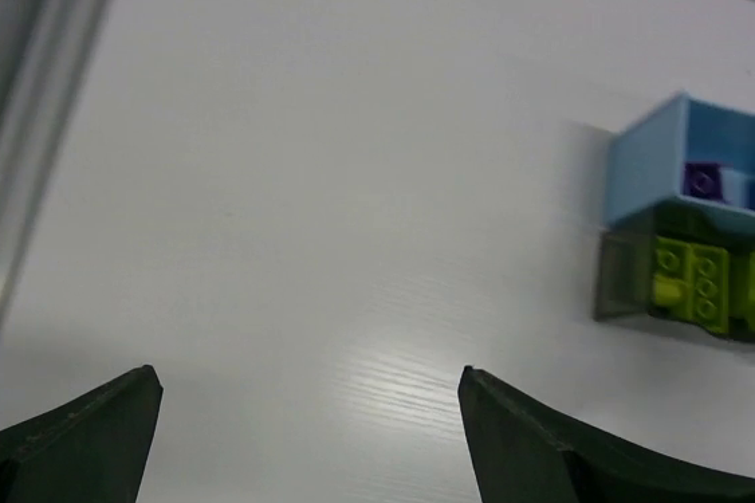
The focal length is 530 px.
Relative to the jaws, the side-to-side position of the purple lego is 0.28 metres to the right.
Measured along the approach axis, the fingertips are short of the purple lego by 0.23 metres.
